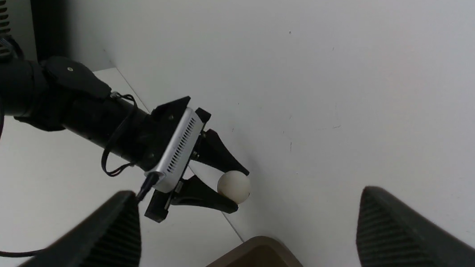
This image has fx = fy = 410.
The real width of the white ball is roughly 4.0 centimeters.
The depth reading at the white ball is 47.8 centimeters.
